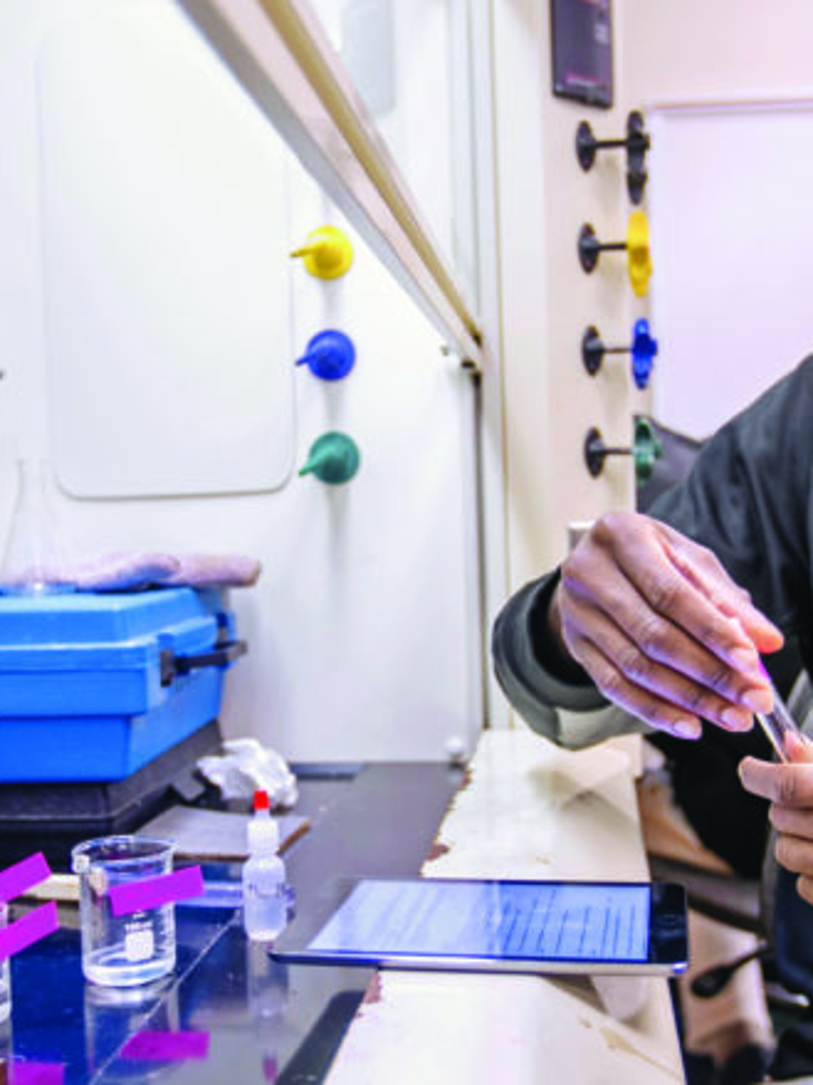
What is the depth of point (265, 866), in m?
0.83
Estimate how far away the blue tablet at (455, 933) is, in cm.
79.5
